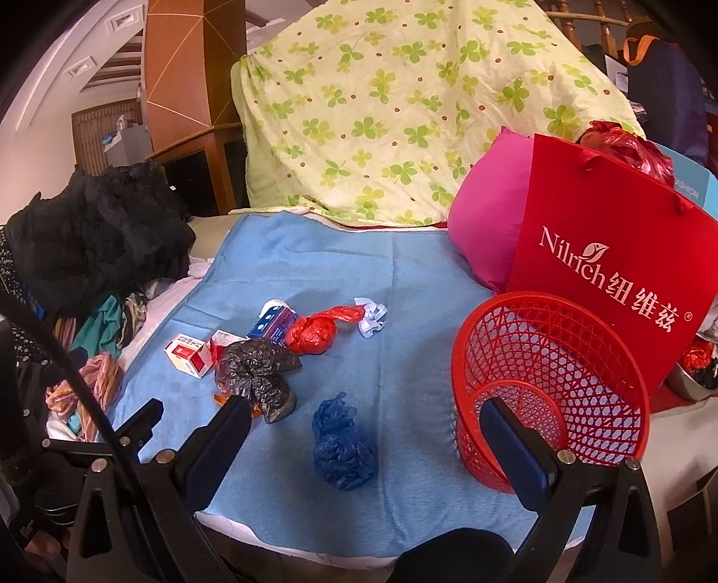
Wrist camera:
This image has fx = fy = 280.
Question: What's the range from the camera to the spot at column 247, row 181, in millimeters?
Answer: 1056

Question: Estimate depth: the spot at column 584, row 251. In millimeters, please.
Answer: 274

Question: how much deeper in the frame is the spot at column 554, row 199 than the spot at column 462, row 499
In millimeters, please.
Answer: 47

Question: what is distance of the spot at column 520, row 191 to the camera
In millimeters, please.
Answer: 424

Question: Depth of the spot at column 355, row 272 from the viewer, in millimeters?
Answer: 618

